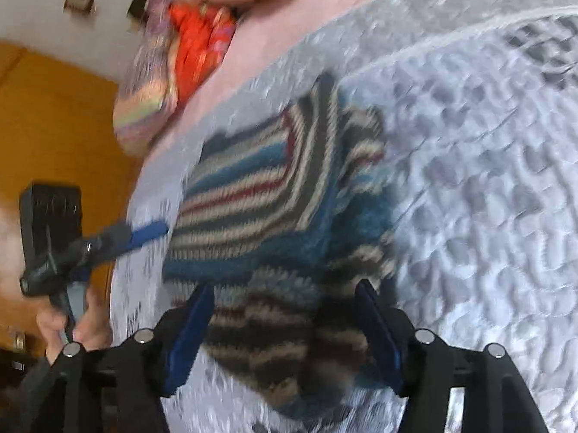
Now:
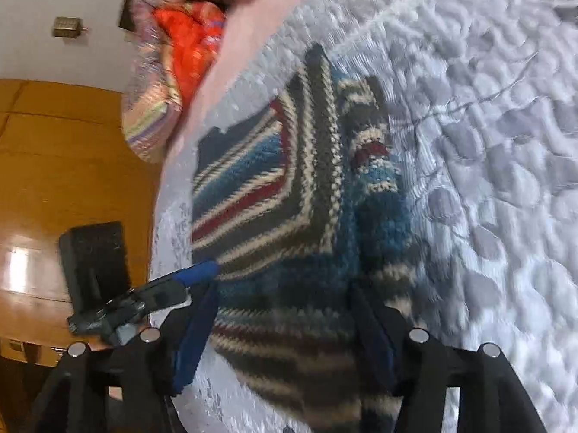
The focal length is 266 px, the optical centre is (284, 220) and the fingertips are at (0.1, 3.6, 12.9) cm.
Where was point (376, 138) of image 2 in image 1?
[372, 159]
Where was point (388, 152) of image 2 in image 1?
[382, 171]
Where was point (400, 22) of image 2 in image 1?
[408, 64]
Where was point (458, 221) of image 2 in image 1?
[437, 232]
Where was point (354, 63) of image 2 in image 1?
[361, 93]
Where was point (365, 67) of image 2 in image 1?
[370, 98]
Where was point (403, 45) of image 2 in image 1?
[408, 85]
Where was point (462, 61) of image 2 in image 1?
[455, 107]
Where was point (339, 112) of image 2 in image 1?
[339, 133]
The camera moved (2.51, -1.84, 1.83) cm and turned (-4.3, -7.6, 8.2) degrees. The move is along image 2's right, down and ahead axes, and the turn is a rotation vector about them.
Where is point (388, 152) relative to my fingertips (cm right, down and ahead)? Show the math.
Match in image 1: (382, 171)
Lens distortion: small
Without the rotation = (382, 171) rotated by (4.3, 7.6, -8.2) degrees = (416, 129)
Parallax in x = 416 − 388 = 28 px
Pixels from centre = 416 − 284 = 132 px
Depth = (focal length × move right − pixels from centre × move ahead) ÷ parallax = (266 × 2.51 − 132 × 1.83) ÷ 28 = (667.66 − 241.56) ÷ 28 = 426.1 ÷ 28 = 15.2 cm
Right of the camera ≈ 6.4 cm
Down from the camera ≈ -4.3 cm
From the fingertips = (right, down, depth) − fingertips = (6.4, -4.3, 15.2) − (0.1, 3.6, 12.9) = (6.3, -7.9, 2.3) cm
Would the fingertips close on that exact spot? no
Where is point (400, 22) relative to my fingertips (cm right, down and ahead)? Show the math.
Match in image 1: (408, 64)
Lens distortion: too large to triangulate
Estimated depth ≈ 15.1 cm
Right of the camera ≈ 9.1 cm
Down from the camera ≈ -15.7 cm
From the fingertips = (right, down, depth) − fingertips = (9.1, -15.7, 15.1) − (0.1, 3.6, 12.9) = (9.0, -19.3, 2.2) cm
Would the fingertips close on that exact spot? no
